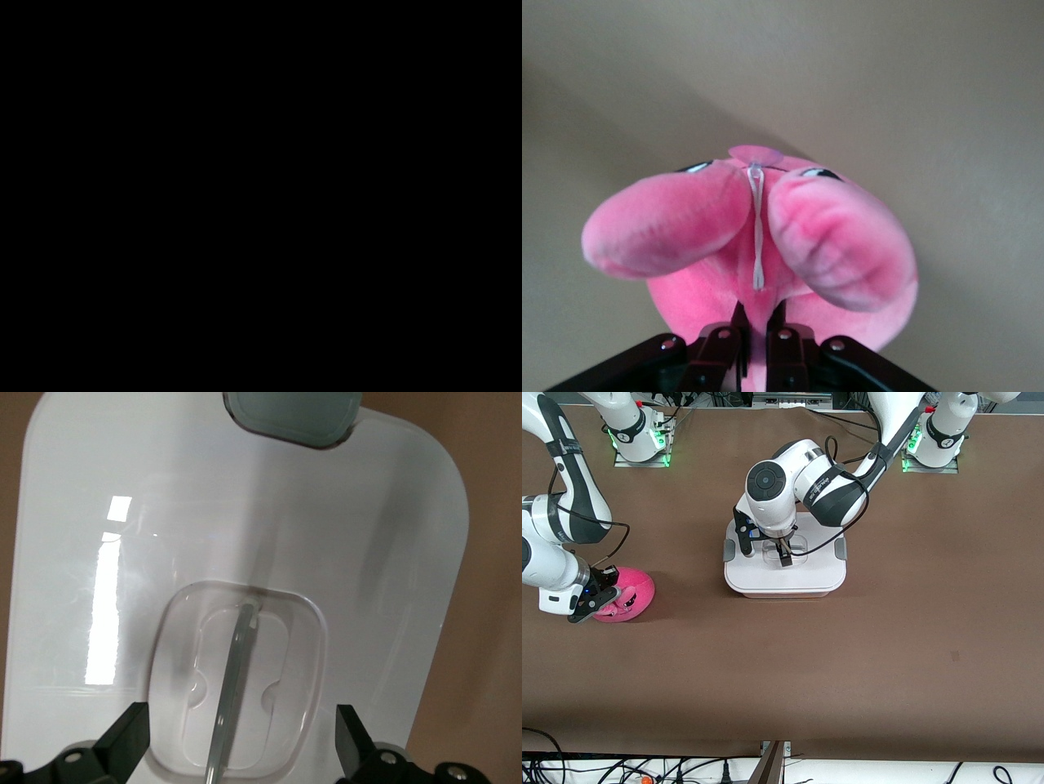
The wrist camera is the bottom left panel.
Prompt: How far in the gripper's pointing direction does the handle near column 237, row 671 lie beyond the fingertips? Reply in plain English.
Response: Along the gripper's pointing direction, the handle near column 237, row 671 lies ahead of the fingertips by 2.4 cm.

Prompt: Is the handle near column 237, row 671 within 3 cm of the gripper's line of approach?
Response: yes

